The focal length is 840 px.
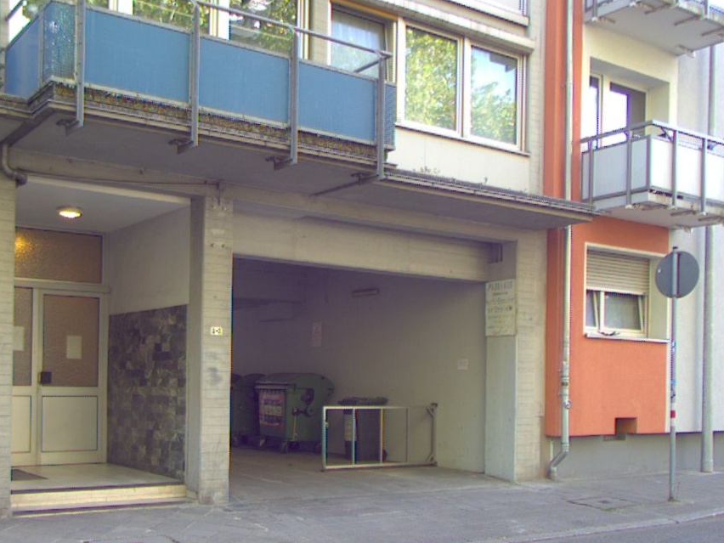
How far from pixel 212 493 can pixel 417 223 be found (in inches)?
182

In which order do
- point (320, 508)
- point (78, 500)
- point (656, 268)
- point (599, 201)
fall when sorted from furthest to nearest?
point (599, 201)
point (656, 268)
point (320, 508)
point (78, 500)

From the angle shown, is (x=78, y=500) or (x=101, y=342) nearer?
(x=78, y=500)

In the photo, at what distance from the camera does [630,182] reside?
42.1 feet

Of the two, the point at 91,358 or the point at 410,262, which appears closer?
the point at 91,358

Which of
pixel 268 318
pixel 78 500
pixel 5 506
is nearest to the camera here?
pixel 5 506

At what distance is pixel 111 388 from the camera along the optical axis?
10897mm

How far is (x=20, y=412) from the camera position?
33.5 ft

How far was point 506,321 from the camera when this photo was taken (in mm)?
12796

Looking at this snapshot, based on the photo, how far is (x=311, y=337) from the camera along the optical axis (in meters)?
16.4

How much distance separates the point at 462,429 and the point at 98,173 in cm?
726

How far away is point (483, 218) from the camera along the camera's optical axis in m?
12.5

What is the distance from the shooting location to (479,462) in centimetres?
1292

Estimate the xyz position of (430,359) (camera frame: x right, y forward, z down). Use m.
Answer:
(1.08, 14.06, 1.40)

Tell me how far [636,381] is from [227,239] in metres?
7.48

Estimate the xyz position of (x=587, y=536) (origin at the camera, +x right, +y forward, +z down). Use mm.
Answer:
(2253, 8847, 2595)

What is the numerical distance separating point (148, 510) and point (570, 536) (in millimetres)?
4233

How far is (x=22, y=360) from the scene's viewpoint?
33.7ft

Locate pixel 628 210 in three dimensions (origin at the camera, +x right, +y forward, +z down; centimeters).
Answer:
(396, 1401, -84)

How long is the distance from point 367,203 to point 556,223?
3.48m

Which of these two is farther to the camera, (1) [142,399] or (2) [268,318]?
(2) [268,318]

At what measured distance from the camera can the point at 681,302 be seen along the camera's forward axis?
15268 mm

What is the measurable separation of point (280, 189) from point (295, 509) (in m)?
3.62
